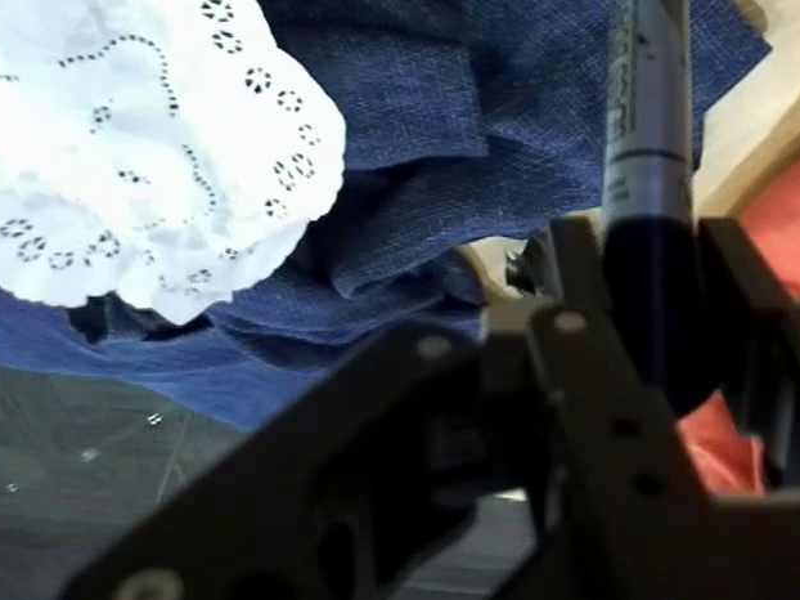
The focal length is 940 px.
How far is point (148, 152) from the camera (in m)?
0.424
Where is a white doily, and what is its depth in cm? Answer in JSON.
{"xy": [93, 138], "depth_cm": 41.5}
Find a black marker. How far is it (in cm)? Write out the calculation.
Location: (647, 222)
Edge pixels: (608, 137), (691, 132)
Span in the image = √((691 - 608)² + (137 - 132)²) = 83 px
Actual span ≈ 1.5 cm
Depth = focal length · actual span / span in the image = 940 · 1.5 / 83 = 17.0 cm
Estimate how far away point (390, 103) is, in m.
0.450
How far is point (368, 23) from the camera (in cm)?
42.9
